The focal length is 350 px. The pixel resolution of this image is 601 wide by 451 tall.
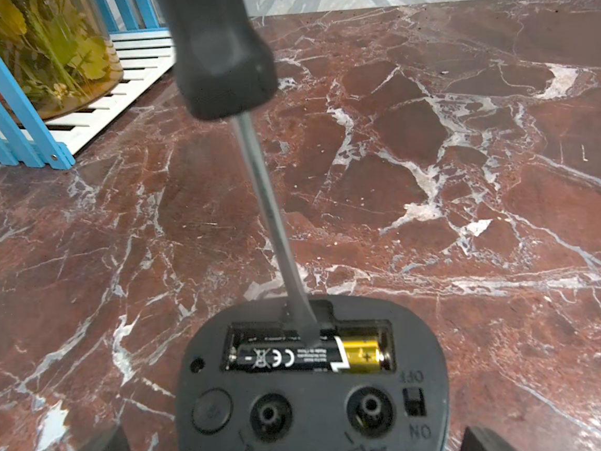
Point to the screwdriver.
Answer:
(269, 220)

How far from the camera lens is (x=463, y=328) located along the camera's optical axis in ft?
0.554

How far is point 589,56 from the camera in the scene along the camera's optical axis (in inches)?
13.00

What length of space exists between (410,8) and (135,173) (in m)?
0.412

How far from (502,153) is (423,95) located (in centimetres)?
9.9

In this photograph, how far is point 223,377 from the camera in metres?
0.110

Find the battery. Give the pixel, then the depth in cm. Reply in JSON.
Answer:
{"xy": [308, 355], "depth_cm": 11.3}

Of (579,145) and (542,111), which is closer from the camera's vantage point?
(579,145)

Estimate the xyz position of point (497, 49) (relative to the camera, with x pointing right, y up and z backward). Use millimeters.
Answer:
(196, 164, -367)

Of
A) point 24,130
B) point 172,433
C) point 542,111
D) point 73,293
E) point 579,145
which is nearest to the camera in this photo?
point 172,433

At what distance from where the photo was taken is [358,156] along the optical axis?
0.278 meters

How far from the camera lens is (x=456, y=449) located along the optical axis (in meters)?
0.134

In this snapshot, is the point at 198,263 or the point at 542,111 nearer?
the point at 198,263

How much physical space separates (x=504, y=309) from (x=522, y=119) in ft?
0.561

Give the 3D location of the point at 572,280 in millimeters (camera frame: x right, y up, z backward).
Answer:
(136, -27, -179)

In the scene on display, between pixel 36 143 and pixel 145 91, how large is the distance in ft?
0.487

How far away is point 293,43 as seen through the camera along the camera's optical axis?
0.468 metres

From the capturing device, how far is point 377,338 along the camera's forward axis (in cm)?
11.6

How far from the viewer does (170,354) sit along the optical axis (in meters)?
0.180
